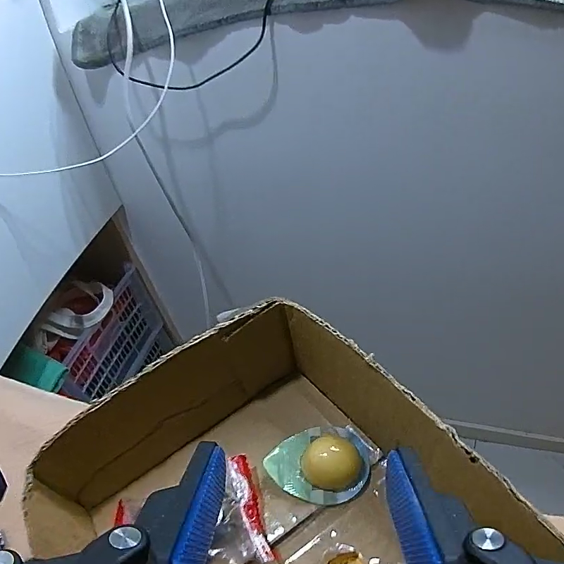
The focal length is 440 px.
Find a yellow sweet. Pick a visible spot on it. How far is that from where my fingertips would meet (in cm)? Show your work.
Where the fingertips would meet: at (305, 465), depth ~ 12.9 cm
Yellow sweet: at (332, 461), depth ~ 20.0 cm
Forward = object depth - fingertip depth = 20.0 - 12.9 = 7.1 cm
Right of the fingertips ~ 1.3 cm
Down from the fingertips ~ 1.8 cm
Total distance = sqrt(forward**2 + right**2 + down**2) = sqrt(7.1**2 + 1.3**2 + 1.8**2) = 7.4 cm
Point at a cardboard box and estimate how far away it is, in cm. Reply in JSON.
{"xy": [273, 372], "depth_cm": 24.8}
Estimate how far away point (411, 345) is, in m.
0.72
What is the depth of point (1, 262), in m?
0.46
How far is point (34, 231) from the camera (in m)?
0.50
